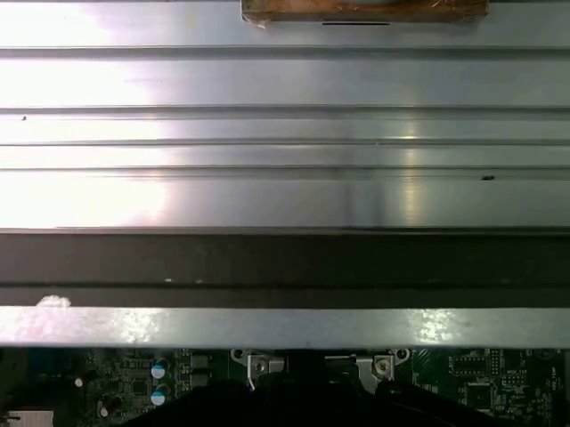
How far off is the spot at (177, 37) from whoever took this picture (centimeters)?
Along the camera's viewing axis, the spot at (177, 37) is 23.0 cm out.
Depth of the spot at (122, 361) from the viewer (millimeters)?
Measured from the camera, the spot at (122, 361) is 203 mm away.
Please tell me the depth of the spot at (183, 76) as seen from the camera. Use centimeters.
The camera sees the spot at (183, 76) at a depth of 23.1 cm.
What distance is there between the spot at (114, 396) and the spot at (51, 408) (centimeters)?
As the crow flies, the spot at (114, 396) to the spot at (51, 408) is 3.4 cm.
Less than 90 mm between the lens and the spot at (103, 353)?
no
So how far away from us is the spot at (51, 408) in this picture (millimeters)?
The spot at (51, 408) sits 176 mm from the camera.
